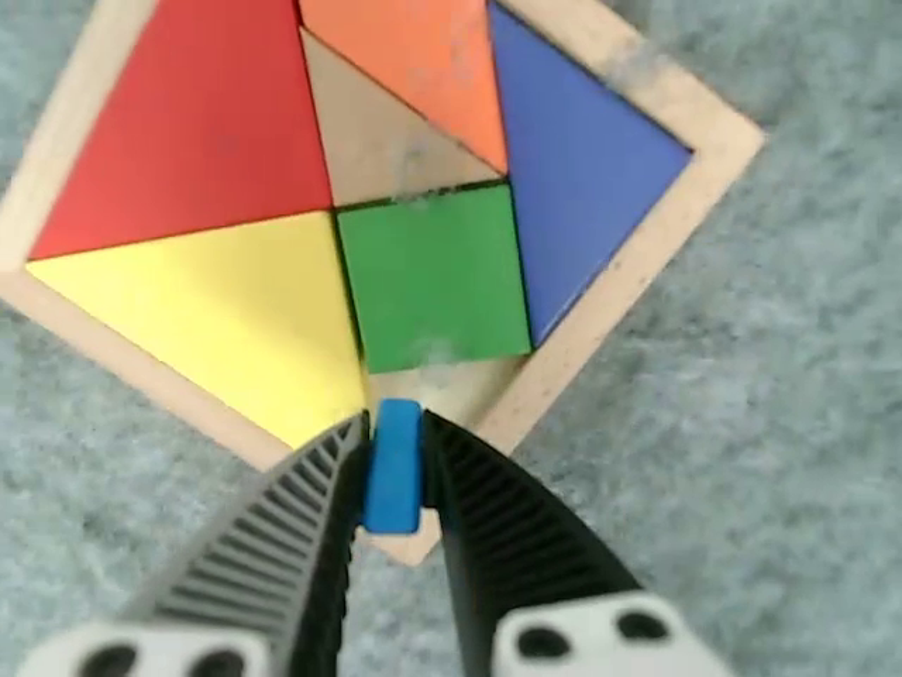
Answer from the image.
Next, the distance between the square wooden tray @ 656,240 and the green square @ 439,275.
4.5 cm
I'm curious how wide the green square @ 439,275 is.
3.6 cm
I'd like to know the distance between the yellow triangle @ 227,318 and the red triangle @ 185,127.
4.0 cm
